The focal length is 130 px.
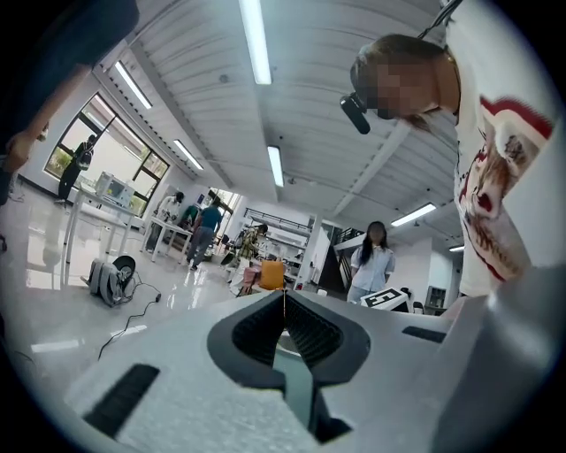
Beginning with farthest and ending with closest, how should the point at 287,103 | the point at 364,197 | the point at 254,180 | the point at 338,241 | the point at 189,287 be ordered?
the point at 338,241 → the point at 254,180 → the point at 364,197 → the point at 189,287 → the point at 287,103

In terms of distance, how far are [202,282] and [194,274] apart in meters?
0.368

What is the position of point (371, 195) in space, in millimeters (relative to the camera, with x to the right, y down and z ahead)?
(2115, -741, 2813)

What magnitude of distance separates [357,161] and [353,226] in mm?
2610

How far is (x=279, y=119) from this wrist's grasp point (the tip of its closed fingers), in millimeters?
2476

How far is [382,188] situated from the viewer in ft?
8.005

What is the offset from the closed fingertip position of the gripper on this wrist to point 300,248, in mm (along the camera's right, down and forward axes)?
(490, 610, 3807)

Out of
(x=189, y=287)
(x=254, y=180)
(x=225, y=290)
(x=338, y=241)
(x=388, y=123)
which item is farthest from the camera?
(x=338, y=241)

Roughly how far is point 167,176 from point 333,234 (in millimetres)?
6682

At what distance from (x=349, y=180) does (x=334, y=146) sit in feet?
3.152

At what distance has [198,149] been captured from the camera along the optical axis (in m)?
2.875

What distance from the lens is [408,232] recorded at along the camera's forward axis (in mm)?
3429

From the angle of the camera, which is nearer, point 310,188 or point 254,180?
point 310,188

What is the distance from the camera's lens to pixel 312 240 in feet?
13.369

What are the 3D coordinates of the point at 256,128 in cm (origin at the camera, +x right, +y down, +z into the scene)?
(-51.1, -181.2, 213.4)

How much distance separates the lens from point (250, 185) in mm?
4468

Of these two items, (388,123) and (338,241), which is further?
(338,241)

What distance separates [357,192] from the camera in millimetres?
2650

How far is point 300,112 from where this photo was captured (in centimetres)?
162.3

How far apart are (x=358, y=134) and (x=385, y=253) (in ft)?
5.677

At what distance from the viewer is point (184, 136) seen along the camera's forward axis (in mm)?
2691

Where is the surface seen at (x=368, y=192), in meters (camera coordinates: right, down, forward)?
(1.991, -0.789, 2.777)

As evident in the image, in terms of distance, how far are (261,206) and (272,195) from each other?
0.697m

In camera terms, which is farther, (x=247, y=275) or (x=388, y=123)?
(x=247, y=275)

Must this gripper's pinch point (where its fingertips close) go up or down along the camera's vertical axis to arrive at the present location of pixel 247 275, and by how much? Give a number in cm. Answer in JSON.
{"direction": "down", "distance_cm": 79.5}

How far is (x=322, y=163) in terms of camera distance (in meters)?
2.502

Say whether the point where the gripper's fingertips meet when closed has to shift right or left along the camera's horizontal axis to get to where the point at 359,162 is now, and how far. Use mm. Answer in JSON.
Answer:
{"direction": "right", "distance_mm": 1383}
